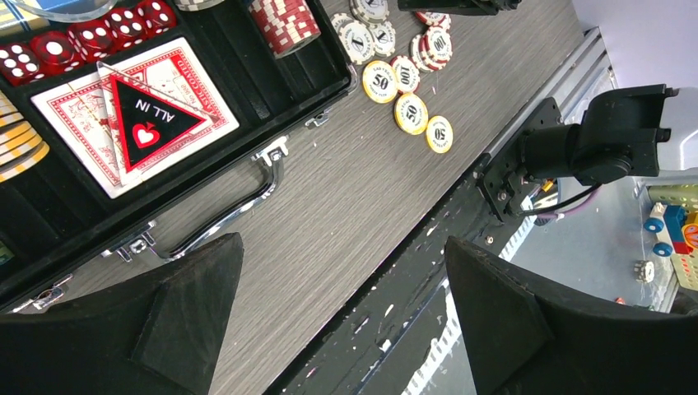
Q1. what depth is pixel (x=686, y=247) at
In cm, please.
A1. The depth is 69.2 cm.

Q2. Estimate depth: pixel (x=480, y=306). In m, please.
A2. I'd say 0.108 m.

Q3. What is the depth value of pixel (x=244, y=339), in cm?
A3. Depth: 27.0 cm.

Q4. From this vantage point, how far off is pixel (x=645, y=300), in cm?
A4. Around 68.0 cm.

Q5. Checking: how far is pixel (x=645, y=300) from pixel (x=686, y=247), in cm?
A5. I get 13.5 cm.

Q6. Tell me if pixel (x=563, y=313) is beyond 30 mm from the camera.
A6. yes

